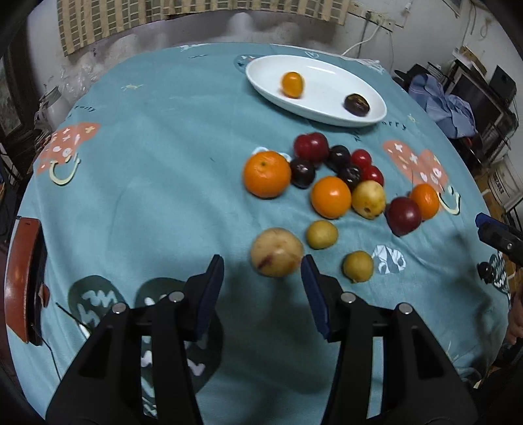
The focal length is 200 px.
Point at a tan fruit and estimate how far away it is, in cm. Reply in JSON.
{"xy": [277, 252], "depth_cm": 14.1}
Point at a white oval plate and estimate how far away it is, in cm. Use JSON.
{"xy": [327, 88], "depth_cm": 32.7}
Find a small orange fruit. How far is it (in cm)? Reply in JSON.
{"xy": [293, 84], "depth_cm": 26.9}
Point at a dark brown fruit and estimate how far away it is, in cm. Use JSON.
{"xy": [357, 105], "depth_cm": 27.1}
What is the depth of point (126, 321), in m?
0.056
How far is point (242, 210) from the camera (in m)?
0.183
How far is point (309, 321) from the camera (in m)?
0.139
